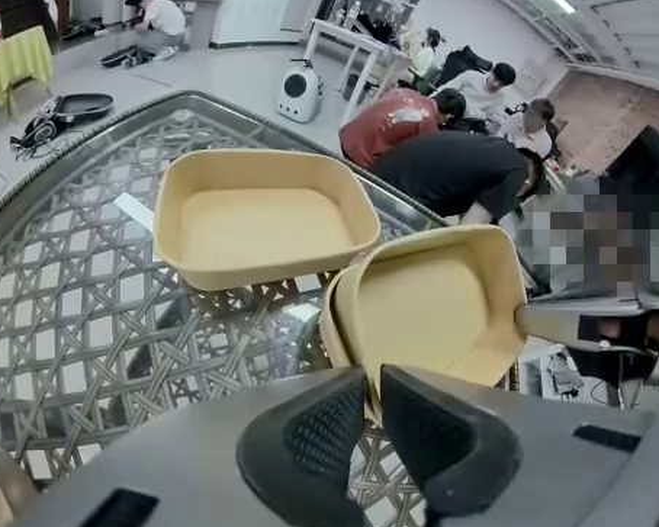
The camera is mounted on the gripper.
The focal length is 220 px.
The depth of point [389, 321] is 13.4 centimetres.
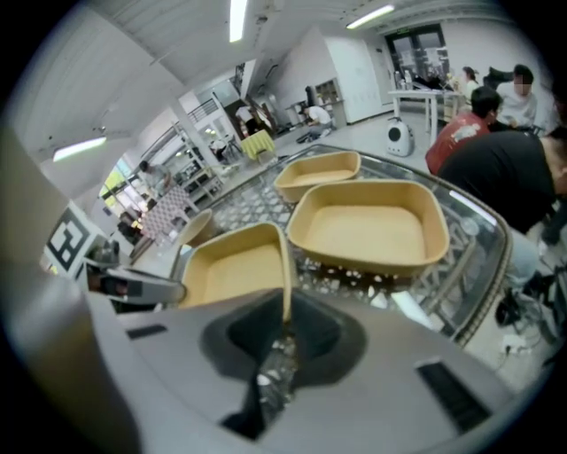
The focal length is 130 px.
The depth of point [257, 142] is 261.7 centimetres.
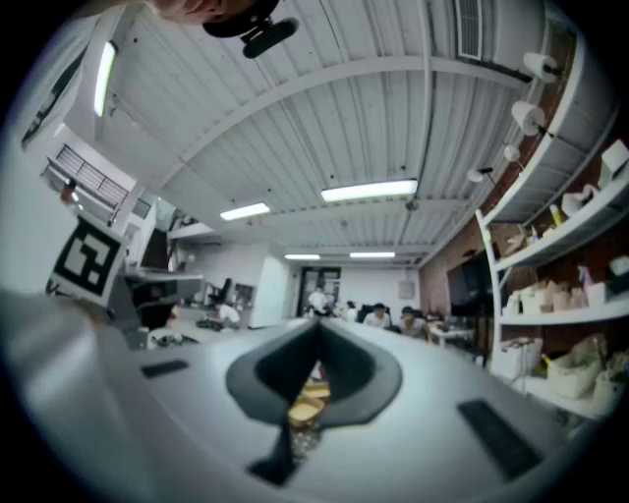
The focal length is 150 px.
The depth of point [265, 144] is 165.7 centimetres.
